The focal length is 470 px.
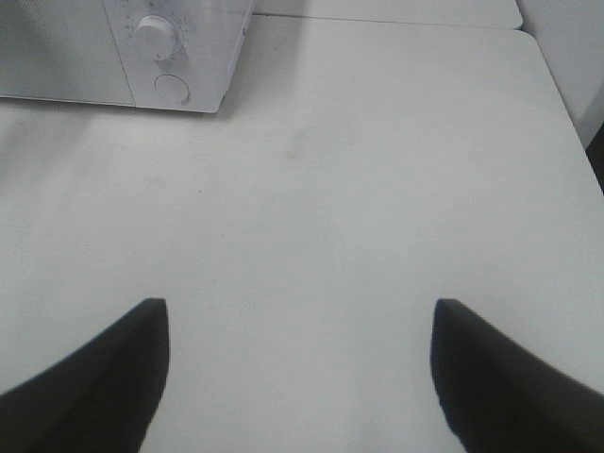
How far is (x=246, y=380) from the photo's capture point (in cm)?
34.6

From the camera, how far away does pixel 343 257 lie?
41.9cm

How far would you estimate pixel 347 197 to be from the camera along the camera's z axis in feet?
1.526

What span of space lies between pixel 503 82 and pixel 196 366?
0.497 meters

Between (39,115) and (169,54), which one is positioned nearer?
(169,54)

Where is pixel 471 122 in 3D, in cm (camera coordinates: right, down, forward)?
(19.5, -10.0, 54.6)

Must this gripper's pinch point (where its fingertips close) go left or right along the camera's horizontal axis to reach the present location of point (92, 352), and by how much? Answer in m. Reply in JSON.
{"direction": "left", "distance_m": 0.039}

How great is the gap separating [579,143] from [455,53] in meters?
0.205

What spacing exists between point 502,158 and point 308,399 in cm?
33.1

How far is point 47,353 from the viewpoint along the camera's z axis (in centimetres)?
35.8

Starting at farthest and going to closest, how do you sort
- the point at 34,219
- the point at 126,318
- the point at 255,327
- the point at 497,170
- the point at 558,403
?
the point at 497,170 > the point at 34,219 > the point at 255,327 > the point at 126,318 > the point at 558,403

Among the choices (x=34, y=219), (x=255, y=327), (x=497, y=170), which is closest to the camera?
(x=255, y=327)

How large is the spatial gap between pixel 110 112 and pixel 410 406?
17.25 inches

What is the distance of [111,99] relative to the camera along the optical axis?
0.520 metres

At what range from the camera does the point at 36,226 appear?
0.436 m

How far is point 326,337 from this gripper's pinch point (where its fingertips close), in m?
0.259

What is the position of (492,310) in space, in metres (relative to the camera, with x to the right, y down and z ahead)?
(0.155, 0.083, 0.388)

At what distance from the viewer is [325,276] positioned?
40.5cm

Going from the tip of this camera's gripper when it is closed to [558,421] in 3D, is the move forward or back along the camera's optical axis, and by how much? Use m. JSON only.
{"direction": "back", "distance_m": 0.051}

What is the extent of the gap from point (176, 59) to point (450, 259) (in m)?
0.325

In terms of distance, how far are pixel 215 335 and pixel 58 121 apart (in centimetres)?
32.7

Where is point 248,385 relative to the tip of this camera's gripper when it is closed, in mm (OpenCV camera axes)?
(-39, 97, 224)

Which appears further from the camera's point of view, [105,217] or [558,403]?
[105,217]

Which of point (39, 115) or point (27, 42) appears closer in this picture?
point (27, 42)

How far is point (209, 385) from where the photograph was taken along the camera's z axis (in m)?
0.344

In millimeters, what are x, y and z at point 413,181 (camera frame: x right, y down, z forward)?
(114, -28, 482)

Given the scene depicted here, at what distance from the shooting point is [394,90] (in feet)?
1.916
